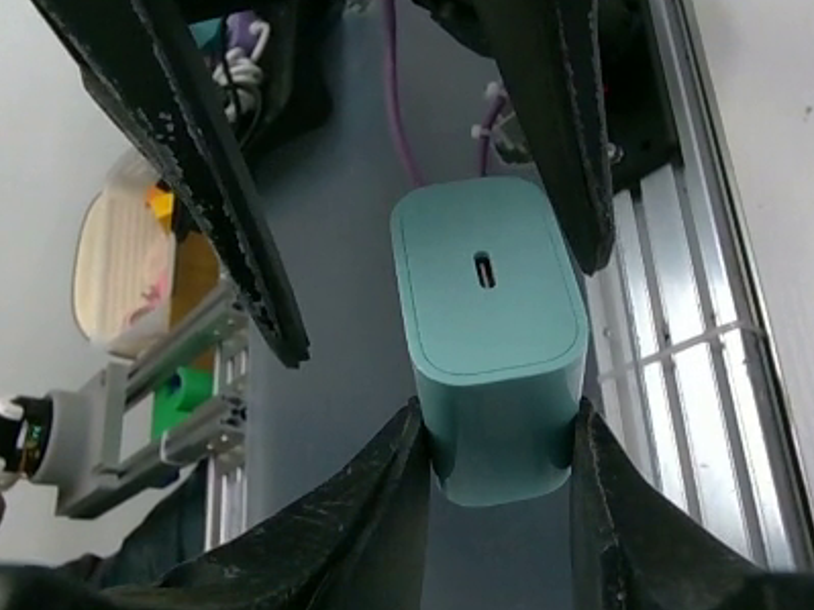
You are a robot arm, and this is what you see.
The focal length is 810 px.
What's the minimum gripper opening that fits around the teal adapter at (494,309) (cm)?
2.7
